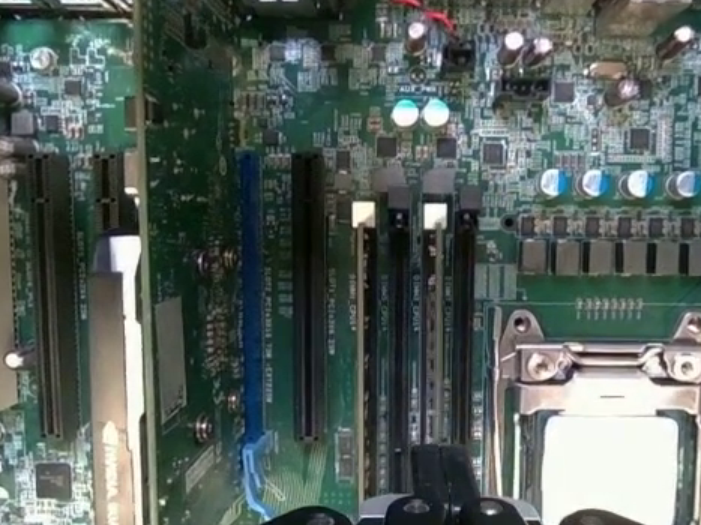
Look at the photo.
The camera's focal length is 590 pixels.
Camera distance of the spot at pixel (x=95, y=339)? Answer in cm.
About 13 cm.

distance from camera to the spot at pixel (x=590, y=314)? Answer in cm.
Estimated at 18 cm.

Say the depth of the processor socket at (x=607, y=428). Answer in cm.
It's 18 cm away.

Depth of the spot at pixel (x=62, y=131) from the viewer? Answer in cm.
19 cm or so.

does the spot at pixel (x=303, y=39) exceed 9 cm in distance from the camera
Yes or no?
Yes

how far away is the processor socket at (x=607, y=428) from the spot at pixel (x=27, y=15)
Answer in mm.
About 223 mm.

